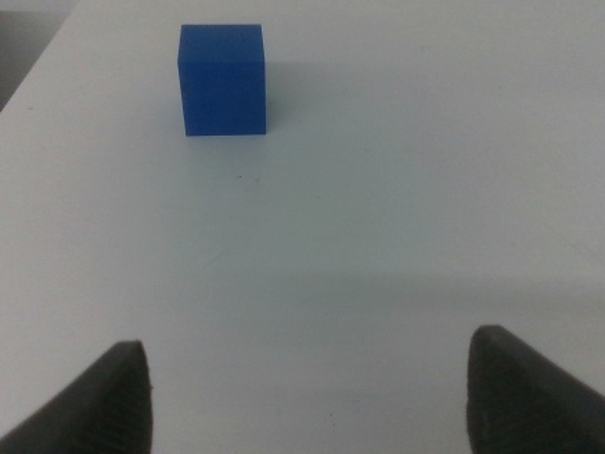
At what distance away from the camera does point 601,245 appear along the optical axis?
1.048 ft

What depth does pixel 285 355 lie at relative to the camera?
0.265m

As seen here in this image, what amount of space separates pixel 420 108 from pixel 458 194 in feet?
0.309

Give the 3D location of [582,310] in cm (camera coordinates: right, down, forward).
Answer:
(12.7, 3.8, 28.6)

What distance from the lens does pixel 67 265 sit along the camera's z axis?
0.304 meters

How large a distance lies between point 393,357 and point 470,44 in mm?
323

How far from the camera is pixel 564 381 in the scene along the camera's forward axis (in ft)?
0.305

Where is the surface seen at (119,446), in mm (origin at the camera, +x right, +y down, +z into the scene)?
(-28, 34, 98)

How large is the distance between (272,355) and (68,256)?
0.117 m

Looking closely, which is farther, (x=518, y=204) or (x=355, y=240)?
(x=518, y=204)

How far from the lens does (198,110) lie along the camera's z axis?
381 mm

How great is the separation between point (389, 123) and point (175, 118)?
14.0 centimetres

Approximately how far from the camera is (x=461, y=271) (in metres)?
0.304

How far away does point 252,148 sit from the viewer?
0.384m

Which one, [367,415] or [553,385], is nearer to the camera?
[553,385]

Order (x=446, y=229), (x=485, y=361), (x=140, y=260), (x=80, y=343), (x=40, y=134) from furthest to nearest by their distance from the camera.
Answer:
1. (x=40, y=134)
2. (x=446, y=229)
3. (x=140, y=260)
4. (x=80, y=343)
5. (x=485, y=361)

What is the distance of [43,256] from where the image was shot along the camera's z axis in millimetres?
308
